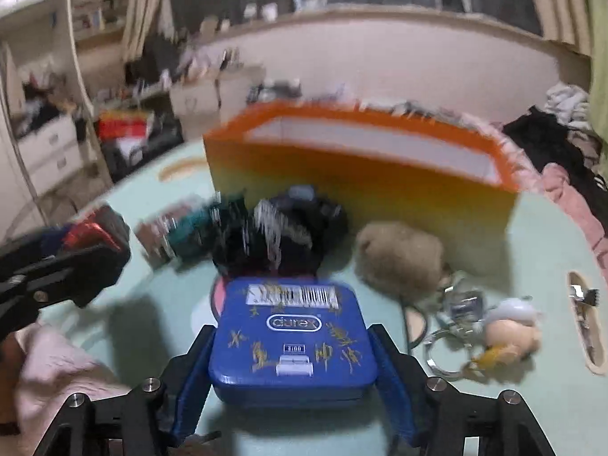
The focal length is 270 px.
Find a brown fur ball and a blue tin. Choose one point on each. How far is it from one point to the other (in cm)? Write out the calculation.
Brown fur ball: pixel (399, 254), depth ~ 13.7 cm
Blue tin: pixel (292, 338), depth ~ 10.3 cm
Difference across the image ~ 6.6 cm
Depth difference = 13.7 - 10.3 = 3.4 cm
Total distance = sqrt(difference across the image**2 + depth difference**2) = sqrt(6.6**2 + 3.4**2) = 7.4 cm
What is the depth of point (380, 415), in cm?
10.4
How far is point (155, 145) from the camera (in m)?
1.542
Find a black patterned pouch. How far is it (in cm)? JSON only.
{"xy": [292, 232], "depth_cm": 14.2}
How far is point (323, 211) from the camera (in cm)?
15.4
